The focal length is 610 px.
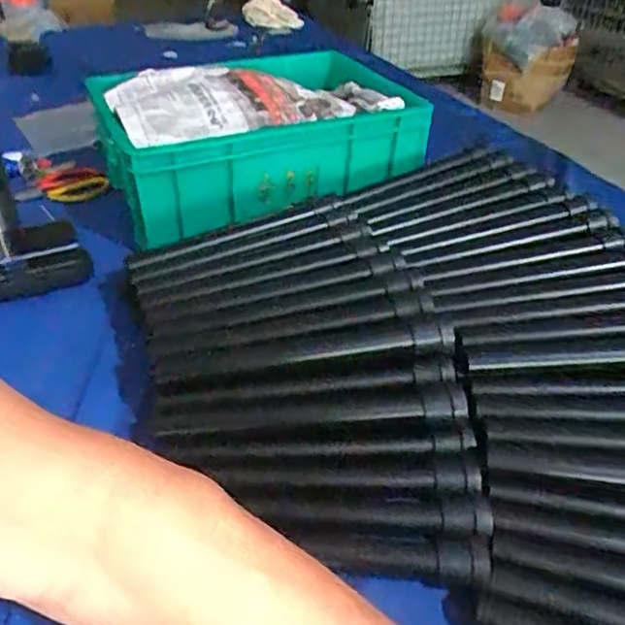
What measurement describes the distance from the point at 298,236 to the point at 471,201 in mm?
221

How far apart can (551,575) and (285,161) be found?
0.53 m

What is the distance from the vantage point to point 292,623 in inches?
10.94

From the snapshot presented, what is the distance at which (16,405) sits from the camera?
0.848ft

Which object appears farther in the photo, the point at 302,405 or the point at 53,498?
the point at 302,405

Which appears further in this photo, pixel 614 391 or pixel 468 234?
pixel 468 234

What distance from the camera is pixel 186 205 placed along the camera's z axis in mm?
714

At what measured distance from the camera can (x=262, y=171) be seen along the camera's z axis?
742 millimetres

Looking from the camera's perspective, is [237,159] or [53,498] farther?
[237,159]

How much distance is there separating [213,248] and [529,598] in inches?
16.77

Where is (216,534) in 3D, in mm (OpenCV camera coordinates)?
(-43, 99, 273)

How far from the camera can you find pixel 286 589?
0.921 ft

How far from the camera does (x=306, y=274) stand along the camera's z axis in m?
0.59

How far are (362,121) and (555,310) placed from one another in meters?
0.33

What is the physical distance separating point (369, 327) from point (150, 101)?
17.30 inches

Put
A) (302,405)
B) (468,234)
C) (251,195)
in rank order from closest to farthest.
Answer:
(302,405), (468,234), (251,195)

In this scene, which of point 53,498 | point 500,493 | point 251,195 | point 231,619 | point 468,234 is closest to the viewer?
point 53,498

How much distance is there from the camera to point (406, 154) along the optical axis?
813 mm

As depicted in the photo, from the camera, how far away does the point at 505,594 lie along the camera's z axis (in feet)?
1.29

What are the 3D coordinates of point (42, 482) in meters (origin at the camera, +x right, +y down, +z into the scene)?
(-0.108, 0.068, 0.244)

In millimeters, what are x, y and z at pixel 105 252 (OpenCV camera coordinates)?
(-276, -79, 811)

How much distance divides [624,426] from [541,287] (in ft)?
0.53

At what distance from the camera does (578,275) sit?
592 millimetres
